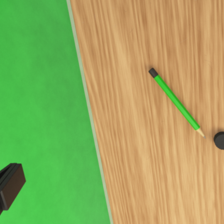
Operator: Guess how far the cap at [223, 140] is from the lens.
Options: 6 inches | 13 inches | 56 inches | 27 inches
Robot: 13 inches
Operator: How far back from the lens is the pencil at [176, 101]?
Options: 20 inches | 13 inches | 9 inches
Robot: 13 inches
Operator: Is the spot at [82, 71] more than 20 inches from where the picture was taken?
Options: Yes | No
Robot: Yes
Operator: What's the range from the camera to the spot at [117, 182]?
Options: 37 inches | 17 inches | 25 inches
Robot: 17 inches
Operator: Range to the spot at [174, 176]?
Options: 9 inches | 43 inches | 15 inches | 25 inches
Robot: 15 inches
